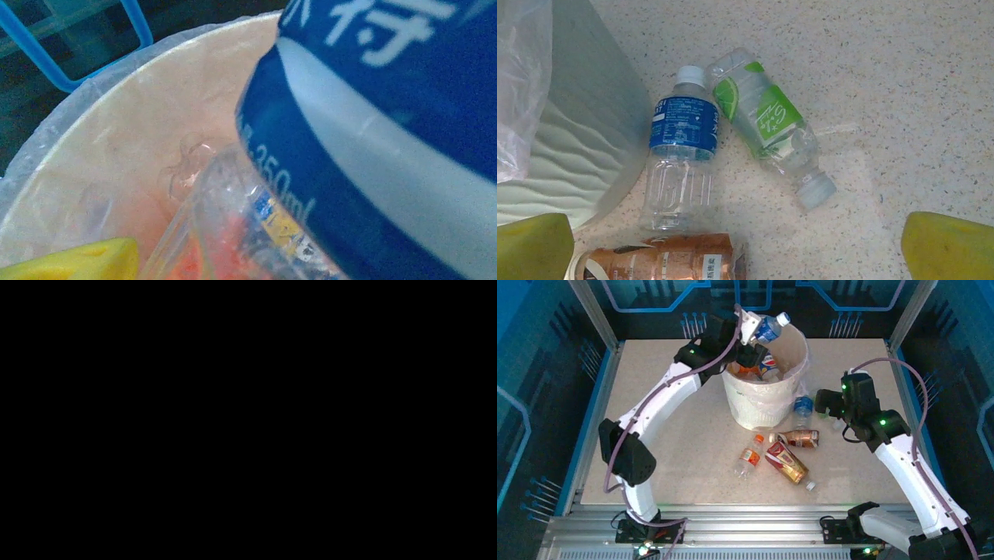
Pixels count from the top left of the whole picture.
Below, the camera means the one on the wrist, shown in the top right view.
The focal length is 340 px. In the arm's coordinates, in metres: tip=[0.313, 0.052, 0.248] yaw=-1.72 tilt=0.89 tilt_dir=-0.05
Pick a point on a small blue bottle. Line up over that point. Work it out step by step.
Small blue bottle: pixel (680, 145)
Going straight down, the gripper lands at: (767, 249)
Gap right in the image ≈ -0.070 m
Gap up in the image ≈ 0.083 m
Image right, in the arm's axes = (cos(yaw), sin(yaw)) = (cos(-1.72), sin(-1.72)) = (-0.149, -0.989)
Image up, in the arm's axes = (-sin(yaw), cos(yaw)) = (0.989, -0.149)
Move = gap right · image right + gap up · image up = -0.070 · (-0.149, -0.989) + 0.083 · (0.989, -0.149) = (0.093, 0.057) m
Target = tip + move = (0.313, 0.052) + (0.093, 0.057) = (0.406, 0.109) m
Distance to move = √(0.093² + 0.057²) = 0.109 m
Already lined up (within 0.02 m)? 0.109 ≥ 0.02, so no
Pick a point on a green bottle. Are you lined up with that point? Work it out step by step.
Green bottle: pixel (764, 116)
Going straight down, the gripper lands at: (767, 249)
Gap right in the image ≈ 0.004 m
Gap up in the image ≈ 0.107 m
Image right, in the arm's axes = (cos(yaw), sin(yaw)) = (cos(-1.72), sin(-1.72)) = (-0.149, -0.989)
Image up, in the arm's axes = (-sin(yaw), cos(yaw)) = (0.989, -0.149)
Move = gap right · image right + gap up · image up = 0.004 · (-0.149, -0.989) + 0.107 · (0.989, -0.149) = (0.105, -0.020) m
Target = tip + move = (0.313, 0.052) + (0.105, -0.020) = (0.418, 0.032) m
Distance to move = √(0.105² + (-0.020)²) = 0.107 m
Lined up (within 0.02 m)? 0.107 ≥ 0.02, so no
